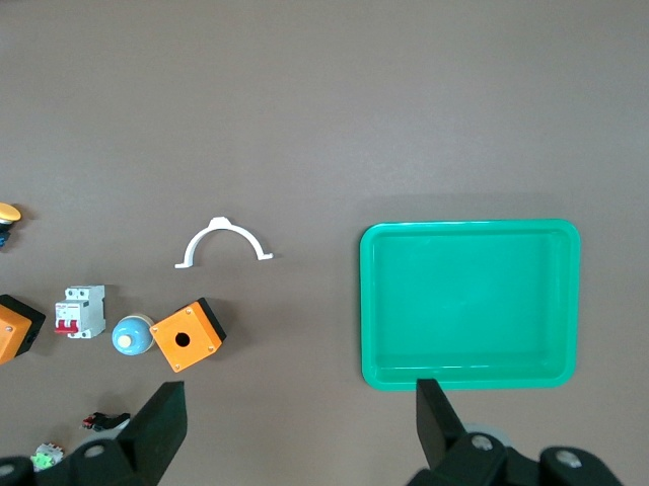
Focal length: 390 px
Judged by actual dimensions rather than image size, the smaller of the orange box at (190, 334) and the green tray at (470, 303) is the orange box.
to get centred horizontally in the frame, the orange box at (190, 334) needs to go right.
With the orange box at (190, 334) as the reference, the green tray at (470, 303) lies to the right in the picture.
